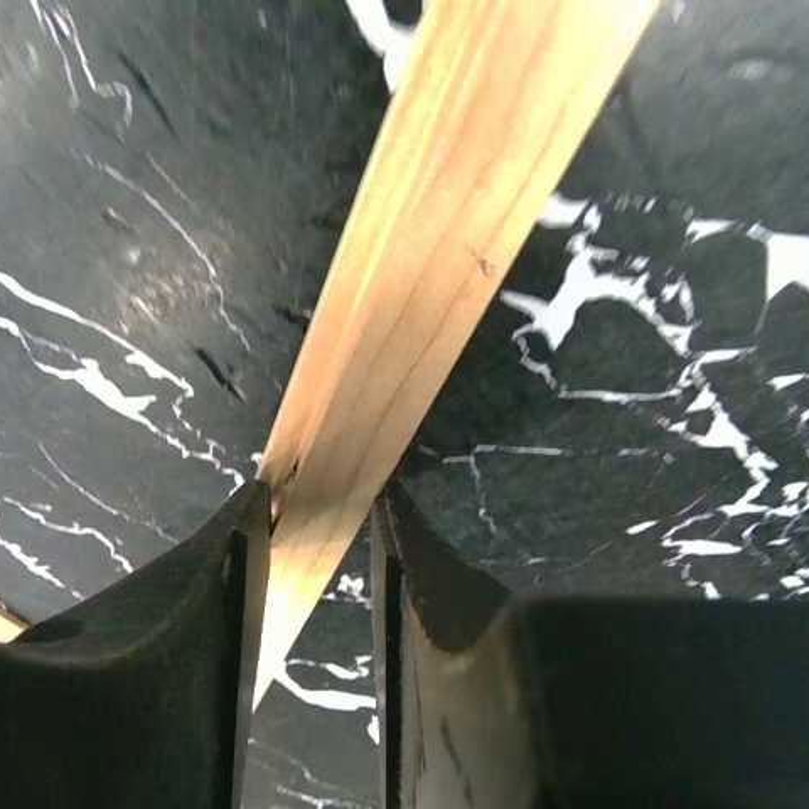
Straight-line range from the fingertips to the wood strip near 452,221: 69 mm.
